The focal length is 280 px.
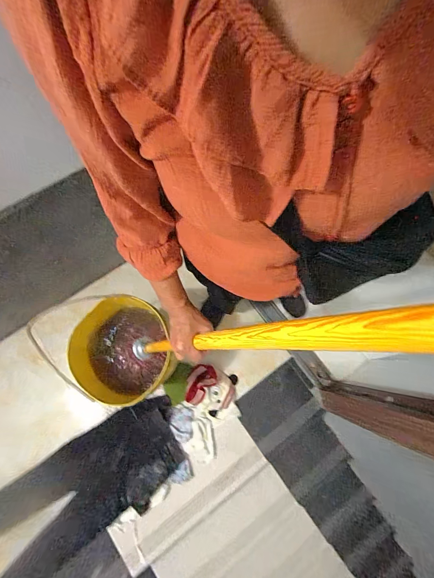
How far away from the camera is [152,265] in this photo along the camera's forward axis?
17.00 inches

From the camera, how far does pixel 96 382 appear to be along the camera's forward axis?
81.7 centimetres

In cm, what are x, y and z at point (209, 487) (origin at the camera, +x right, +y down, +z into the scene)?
(-2.6, 75.0, 105.0)

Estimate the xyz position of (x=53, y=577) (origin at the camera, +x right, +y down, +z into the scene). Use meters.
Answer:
(-0.595, 1.051, 1.010)

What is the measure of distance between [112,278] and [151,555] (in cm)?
105.3

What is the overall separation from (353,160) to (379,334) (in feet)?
0.378

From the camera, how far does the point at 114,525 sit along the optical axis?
998 millimetres

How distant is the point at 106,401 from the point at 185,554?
733mm

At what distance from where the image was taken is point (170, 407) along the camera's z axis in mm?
1088

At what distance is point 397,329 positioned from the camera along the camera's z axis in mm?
161

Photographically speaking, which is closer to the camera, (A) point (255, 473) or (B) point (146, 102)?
(B) point (146, 102)

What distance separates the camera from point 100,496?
1.001 meters

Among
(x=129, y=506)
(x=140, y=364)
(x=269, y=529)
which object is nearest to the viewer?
(x=140, y=364)

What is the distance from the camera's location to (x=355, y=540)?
4.698 feet

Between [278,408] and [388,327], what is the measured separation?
105.8 cm

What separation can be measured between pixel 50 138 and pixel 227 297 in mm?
710

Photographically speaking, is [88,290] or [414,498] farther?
[414,498]

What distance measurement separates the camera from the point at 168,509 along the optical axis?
101.0 cm

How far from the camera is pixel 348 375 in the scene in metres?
1.091

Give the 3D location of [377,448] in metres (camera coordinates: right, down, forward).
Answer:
(0.892, 0.888, 1.542)

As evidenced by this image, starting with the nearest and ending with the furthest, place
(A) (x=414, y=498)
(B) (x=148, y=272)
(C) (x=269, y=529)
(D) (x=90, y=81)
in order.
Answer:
(D) (x=90, y=81) → (B) (x=148, y=272) → (C) (x=269, y=529) → (A) (x=414, y=498)

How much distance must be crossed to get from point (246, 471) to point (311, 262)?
1.038 metres

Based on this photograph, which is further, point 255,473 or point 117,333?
point 255,473
